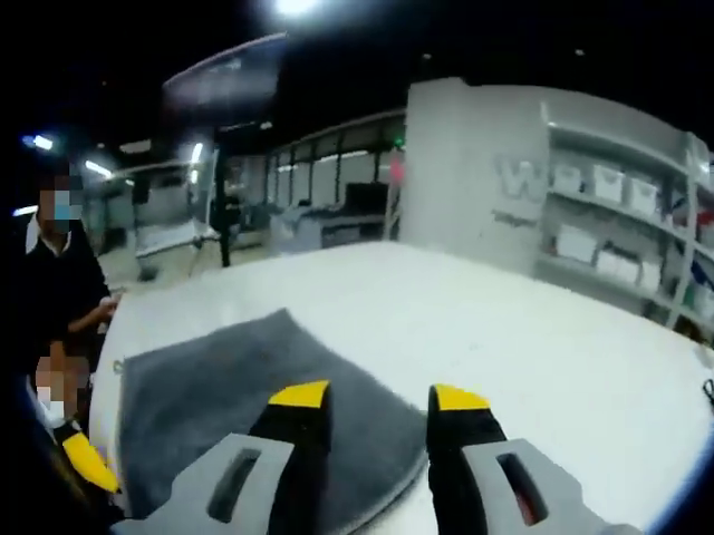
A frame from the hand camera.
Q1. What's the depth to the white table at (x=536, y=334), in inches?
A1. About 15.3in from the camera.

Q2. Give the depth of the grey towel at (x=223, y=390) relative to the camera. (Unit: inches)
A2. That's 8.8in.

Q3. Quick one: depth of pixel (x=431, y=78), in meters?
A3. About 2.044m.

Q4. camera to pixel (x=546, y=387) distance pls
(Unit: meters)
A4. Close to 0.251m.

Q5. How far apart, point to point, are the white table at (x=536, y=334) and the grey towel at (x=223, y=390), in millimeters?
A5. approx 540mm

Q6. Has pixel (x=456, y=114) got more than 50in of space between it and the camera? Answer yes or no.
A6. Yes

